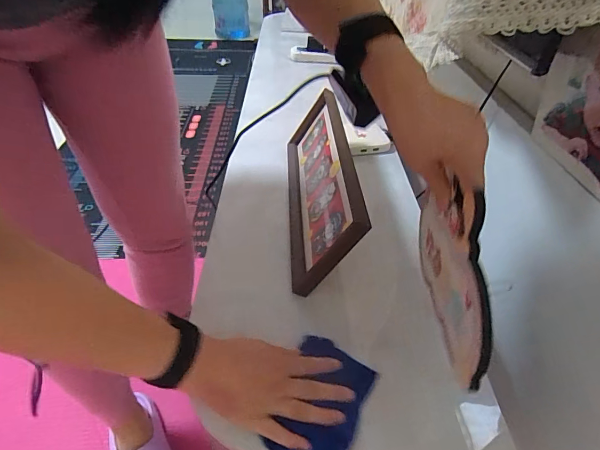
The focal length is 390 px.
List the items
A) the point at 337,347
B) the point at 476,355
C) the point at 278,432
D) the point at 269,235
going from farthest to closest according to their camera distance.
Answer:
the point at 269,235, the point at 337,347, the point at 278,432, the point at 476,355

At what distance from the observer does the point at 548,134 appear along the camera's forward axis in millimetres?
508

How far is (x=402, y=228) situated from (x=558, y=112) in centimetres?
27.8

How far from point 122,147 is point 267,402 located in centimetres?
38.4

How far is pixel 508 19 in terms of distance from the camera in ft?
1.207

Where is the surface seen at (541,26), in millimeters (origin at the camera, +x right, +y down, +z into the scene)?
(232, -191, 367)

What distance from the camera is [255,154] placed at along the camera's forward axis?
31.85 inches

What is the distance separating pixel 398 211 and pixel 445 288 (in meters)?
0.333

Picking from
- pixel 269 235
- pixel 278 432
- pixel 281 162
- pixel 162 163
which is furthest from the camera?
pixel 281 162

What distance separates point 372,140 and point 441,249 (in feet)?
1.630

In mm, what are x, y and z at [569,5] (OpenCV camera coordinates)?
(250, -204, 352)

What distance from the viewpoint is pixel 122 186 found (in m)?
0.549

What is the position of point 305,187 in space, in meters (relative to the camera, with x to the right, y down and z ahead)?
(0.011, -0.068, 0.698)

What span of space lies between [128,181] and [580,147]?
58.5 centimetres

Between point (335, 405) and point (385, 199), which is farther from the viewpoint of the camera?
point (385, 199)

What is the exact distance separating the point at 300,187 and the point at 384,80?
0.392m

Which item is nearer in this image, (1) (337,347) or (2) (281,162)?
(1) (337,347)

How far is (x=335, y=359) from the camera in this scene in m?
0.455

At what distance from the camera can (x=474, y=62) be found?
0.713 metres

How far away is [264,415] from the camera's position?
39.2 centimetres

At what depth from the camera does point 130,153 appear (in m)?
0.546

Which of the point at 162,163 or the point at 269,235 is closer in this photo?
the point at 162,163

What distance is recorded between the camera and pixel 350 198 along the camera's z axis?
1.668 feet
